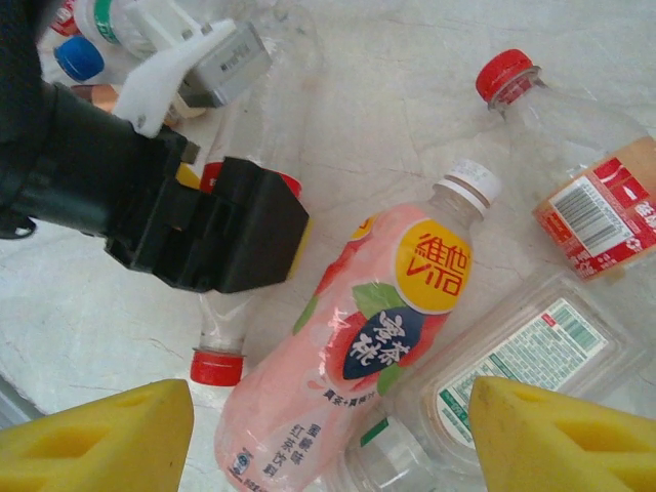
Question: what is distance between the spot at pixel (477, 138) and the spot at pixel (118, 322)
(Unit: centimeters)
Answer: 28.7 cm.

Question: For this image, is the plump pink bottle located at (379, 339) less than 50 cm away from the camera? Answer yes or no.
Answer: Yes.

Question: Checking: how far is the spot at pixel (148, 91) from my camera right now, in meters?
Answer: 0.173 m.

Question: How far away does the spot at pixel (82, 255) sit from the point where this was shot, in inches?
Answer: 12.8 in.

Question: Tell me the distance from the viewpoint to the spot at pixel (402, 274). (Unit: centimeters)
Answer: 18.9 cm.

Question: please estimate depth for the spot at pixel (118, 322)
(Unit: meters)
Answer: 0.302 m.

